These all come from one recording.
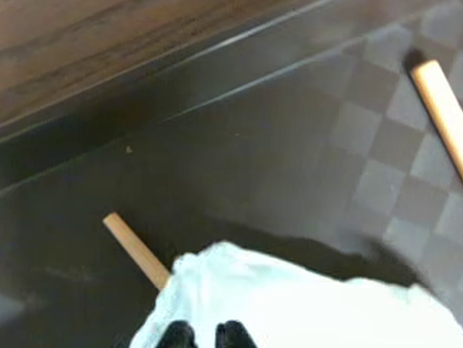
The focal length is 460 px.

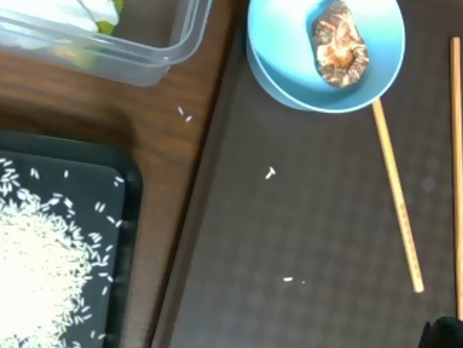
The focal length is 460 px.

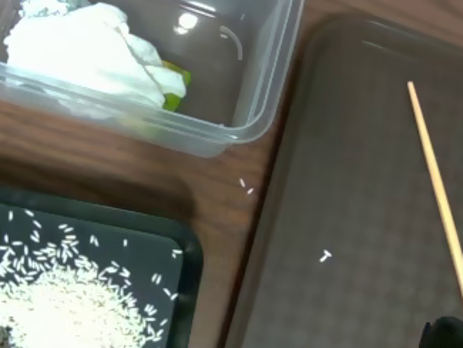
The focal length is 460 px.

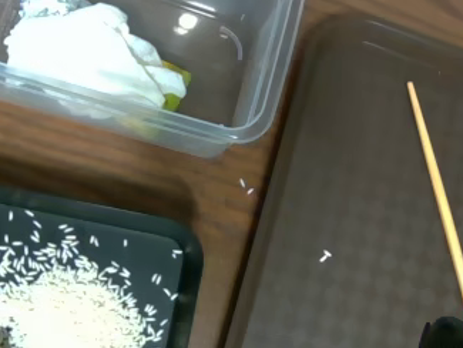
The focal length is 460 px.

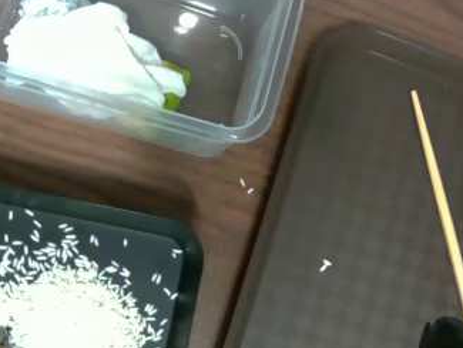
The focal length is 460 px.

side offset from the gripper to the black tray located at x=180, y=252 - Left 1.7 cm
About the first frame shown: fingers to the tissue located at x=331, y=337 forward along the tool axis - 2.3 cm
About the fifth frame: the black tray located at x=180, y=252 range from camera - 33.2 cm
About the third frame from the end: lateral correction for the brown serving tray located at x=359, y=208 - Right
